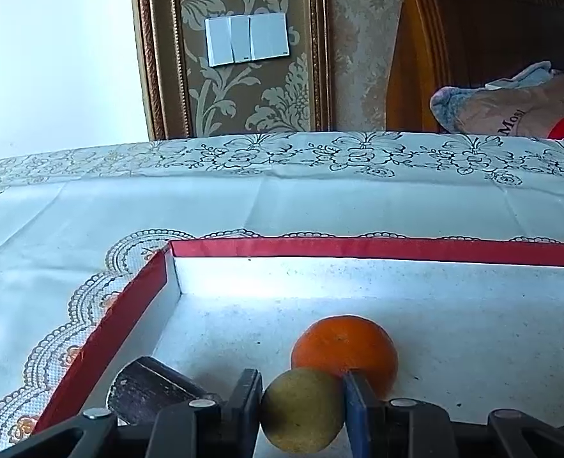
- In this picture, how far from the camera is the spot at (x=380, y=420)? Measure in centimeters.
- About 9.8 cm.
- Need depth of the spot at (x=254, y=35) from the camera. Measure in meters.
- About 0.847 m.
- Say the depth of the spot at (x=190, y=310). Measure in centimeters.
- About 25.4 cm.
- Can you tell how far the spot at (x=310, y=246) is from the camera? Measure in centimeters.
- About 25.0 cm.
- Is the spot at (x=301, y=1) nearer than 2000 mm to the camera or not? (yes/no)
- Yes.
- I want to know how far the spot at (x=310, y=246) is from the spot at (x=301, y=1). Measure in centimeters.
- About 79.2 cm.
